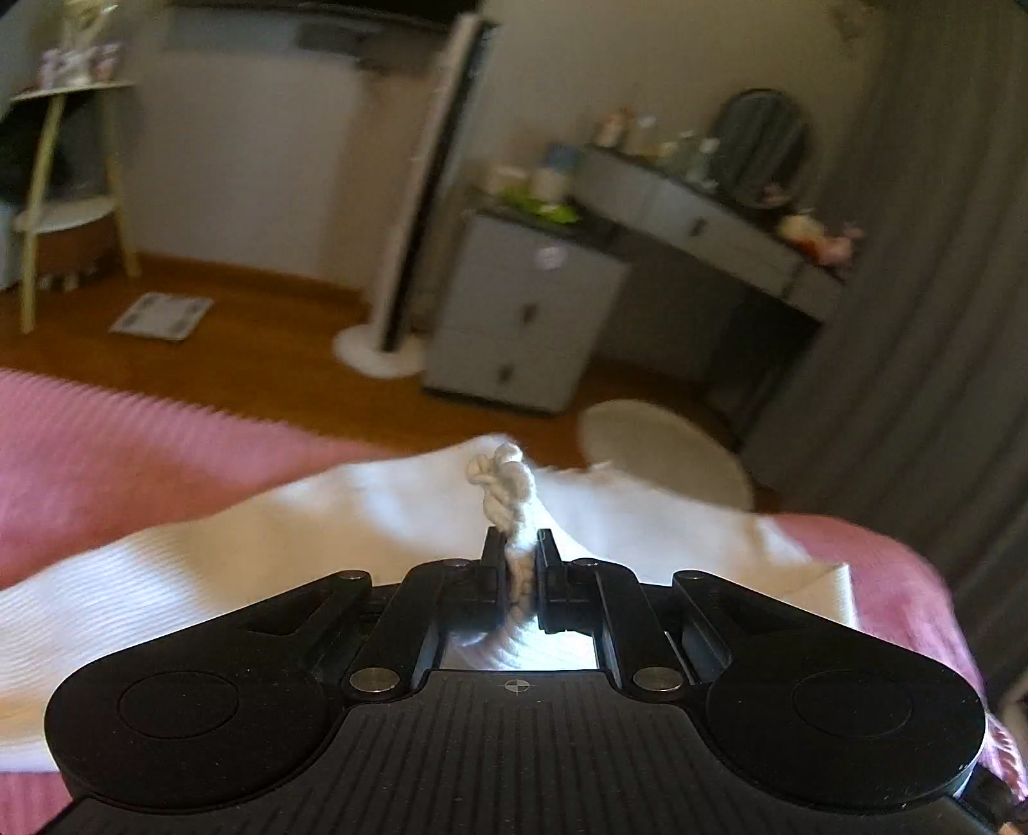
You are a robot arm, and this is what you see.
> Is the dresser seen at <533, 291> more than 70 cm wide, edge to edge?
no
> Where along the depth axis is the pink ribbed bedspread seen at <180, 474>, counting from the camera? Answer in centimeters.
It's about 24.5 cm away.
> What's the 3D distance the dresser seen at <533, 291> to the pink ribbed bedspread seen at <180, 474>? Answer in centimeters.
About 96.1 cm, straight-line.
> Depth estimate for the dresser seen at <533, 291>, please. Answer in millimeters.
The dresser seen at <533, 291> sits about 1103 mm away.
